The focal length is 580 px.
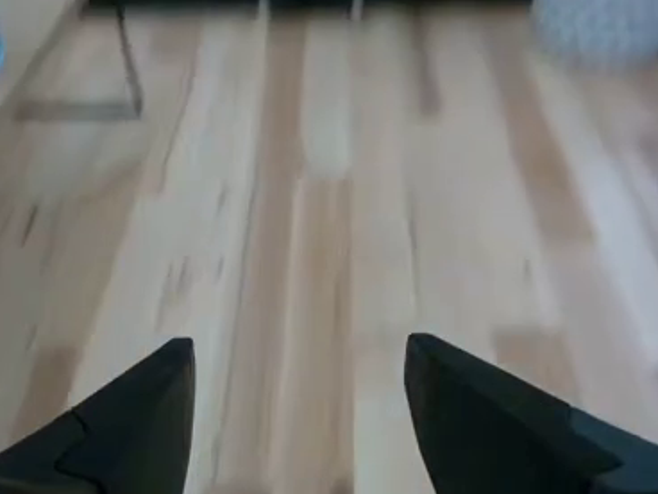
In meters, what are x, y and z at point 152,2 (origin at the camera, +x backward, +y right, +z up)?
(-0.695, -0.217, 0.301)

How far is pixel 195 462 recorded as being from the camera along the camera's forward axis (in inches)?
12.57

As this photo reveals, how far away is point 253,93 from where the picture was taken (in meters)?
0.567

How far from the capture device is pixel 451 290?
1.353 ft

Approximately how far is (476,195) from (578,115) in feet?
0.500

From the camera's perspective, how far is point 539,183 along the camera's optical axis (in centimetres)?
49.1

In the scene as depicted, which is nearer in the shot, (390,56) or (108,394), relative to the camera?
(108,394)

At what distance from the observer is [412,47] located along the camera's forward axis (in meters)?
0.630

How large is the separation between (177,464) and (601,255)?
413mm

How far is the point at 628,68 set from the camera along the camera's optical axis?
0.607 meters

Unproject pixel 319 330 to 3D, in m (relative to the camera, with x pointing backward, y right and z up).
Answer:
(-0.385, -0.008, -0.055)

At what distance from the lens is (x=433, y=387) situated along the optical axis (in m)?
0.095

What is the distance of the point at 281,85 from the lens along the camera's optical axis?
57.9cm

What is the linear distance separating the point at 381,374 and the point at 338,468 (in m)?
0.066

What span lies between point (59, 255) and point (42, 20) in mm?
167

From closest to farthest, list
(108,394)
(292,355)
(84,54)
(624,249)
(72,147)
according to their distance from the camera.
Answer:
(108,394), (292,355), (624,249), (72,147), (84,54)

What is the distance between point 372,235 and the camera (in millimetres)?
444

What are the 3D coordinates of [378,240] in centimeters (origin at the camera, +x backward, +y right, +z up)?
(-44.2, 3.5, 0.4)

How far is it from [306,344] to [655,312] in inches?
8.96

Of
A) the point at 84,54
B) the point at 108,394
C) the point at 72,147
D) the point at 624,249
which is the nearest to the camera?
the point at 108,394

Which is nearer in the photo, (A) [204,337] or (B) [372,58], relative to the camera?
(A) [204,337]

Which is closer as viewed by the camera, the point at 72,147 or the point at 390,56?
the point at 72,147

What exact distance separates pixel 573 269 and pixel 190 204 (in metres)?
0.286
